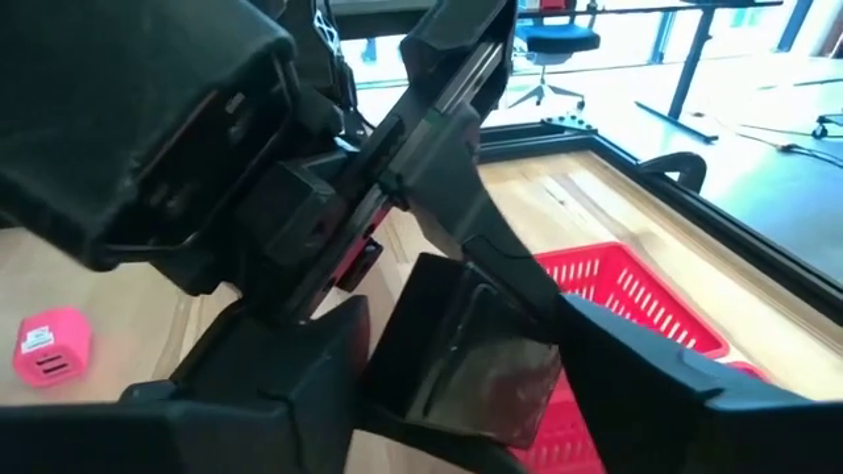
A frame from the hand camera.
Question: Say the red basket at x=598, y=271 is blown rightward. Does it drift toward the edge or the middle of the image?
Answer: the edge

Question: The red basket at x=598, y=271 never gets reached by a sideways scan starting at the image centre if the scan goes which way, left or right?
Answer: left

